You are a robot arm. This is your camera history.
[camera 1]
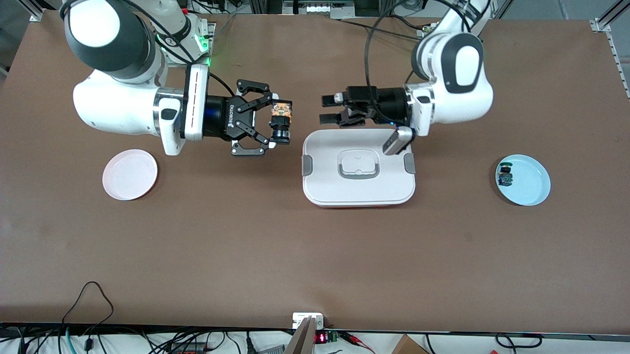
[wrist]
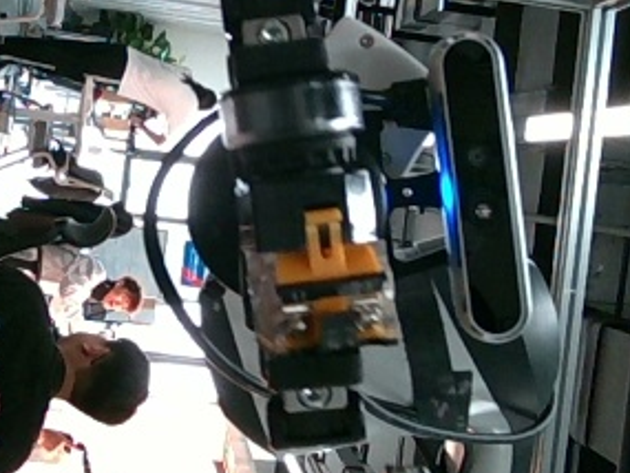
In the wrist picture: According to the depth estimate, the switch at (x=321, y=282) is 21.5cm from the camera.
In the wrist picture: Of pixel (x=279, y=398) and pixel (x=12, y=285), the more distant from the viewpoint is pixel (x=12, y=285).
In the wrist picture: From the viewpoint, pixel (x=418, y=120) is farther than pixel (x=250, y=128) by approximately 6.1cm.
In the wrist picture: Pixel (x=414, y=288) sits 29.3cm from the camera.
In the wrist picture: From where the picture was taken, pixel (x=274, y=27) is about 21.9cm away.
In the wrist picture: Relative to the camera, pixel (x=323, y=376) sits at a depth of 22.0cm.
